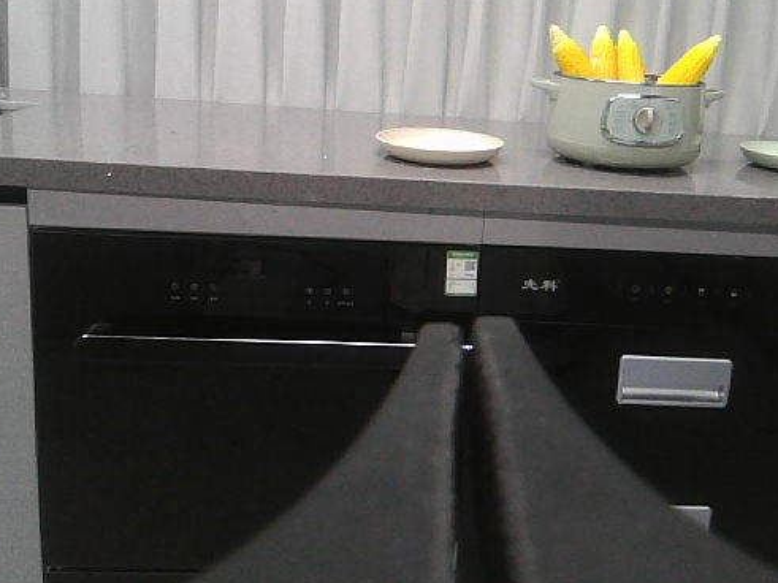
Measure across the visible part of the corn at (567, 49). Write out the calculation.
Actual size ≈ 8.3 cm
Edge pixels: (557, 26), (579, 75)
Apparent size = √((579 − 557)² + (75 − 26)²) = 54 px
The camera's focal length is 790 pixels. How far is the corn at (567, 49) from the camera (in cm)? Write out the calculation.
Distance = focal length × actual size ÷ apparent size = 790 × 8.3 ÷ 54 = 121.4 cm
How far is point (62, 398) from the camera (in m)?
1.03
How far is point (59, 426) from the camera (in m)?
1.04
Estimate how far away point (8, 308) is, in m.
1.00
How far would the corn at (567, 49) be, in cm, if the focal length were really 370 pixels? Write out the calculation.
Distance = focal length × actual size ÷ apparent size = 370 × 8.3 ÷ 54 = 56.9 cm
